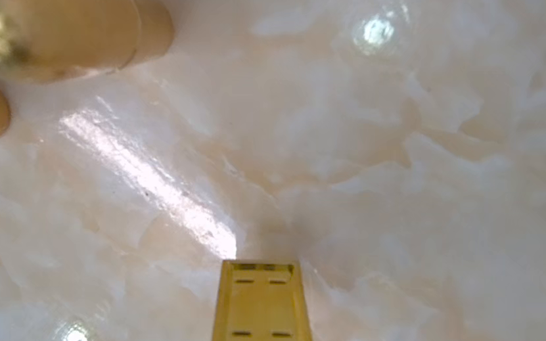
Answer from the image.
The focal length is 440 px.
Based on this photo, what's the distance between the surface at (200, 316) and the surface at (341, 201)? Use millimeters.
About 62 mm apart.
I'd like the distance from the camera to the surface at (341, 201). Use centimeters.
The camera is 14.1 cm from the surface at (341, 201).
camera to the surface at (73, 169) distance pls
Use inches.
Close to 5.6 in.
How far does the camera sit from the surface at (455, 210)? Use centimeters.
Around 14.0 cm.
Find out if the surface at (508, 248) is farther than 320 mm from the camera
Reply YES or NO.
NO.
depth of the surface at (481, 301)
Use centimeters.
I'd estimate 14.8 cm.
